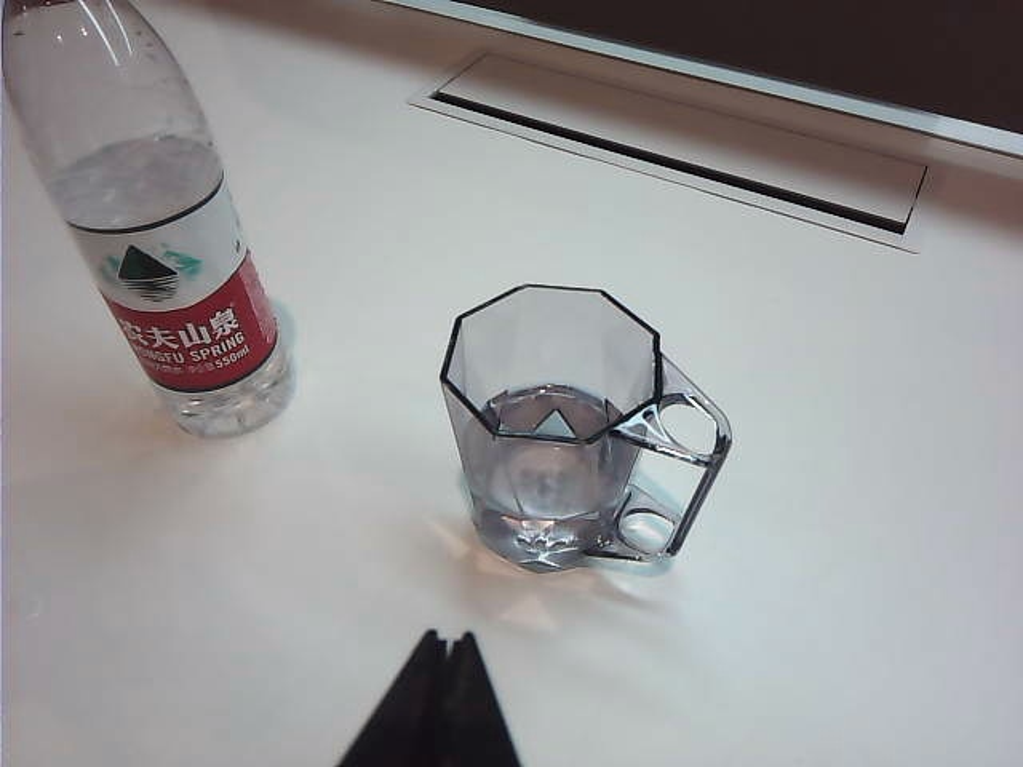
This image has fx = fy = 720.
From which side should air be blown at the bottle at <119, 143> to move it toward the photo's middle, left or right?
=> Left.
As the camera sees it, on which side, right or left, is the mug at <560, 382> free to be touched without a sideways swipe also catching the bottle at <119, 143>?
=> Right.
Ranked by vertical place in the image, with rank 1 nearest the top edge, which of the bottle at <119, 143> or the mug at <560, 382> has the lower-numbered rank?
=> The bottle.
